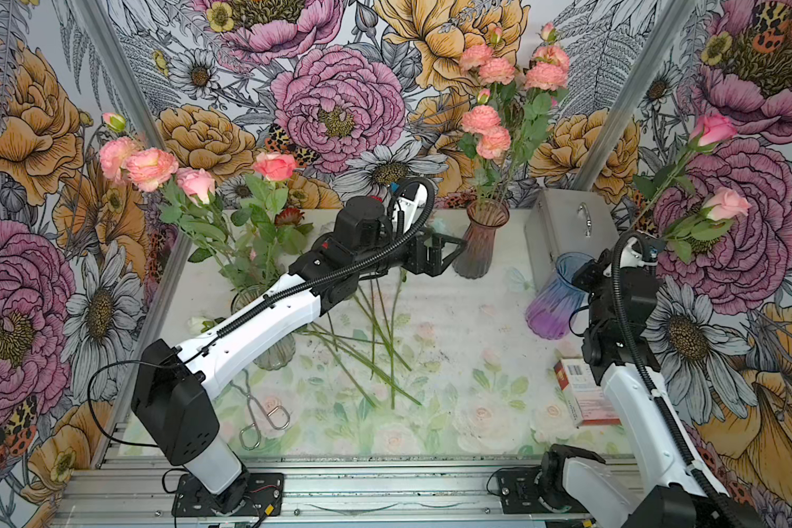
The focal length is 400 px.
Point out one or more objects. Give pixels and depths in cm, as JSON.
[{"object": "pink rose stem bunch", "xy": [187, 195], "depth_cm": 66.6}, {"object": "clear glass vase", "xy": [279, 357], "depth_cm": 90.2}, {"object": "dark pink glass vase", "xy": [484, 215], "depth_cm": 98.2}, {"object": "metal scissors", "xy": [249, 438], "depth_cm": 82.5}, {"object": "grey metal box", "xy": [554, 225], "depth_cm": 99.5}]
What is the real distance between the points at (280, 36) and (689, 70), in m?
0.86
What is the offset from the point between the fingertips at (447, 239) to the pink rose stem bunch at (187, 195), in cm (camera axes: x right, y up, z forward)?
-44.2, 7.4, -4.0
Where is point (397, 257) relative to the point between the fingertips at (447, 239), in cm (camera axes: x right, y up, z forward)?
-9.5, -3.0, -7.2
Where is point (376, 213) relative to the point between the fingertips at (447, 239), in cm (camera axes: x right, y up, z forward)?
-13.1, 3.4, -14.7
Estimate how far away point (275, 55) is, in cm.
91.7
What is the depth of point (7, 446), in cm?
63.8
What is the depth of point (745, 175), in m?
0.70
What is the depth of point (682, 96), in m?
0.83
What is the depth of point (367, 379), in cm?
90.3
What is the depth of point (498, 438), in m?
0.82
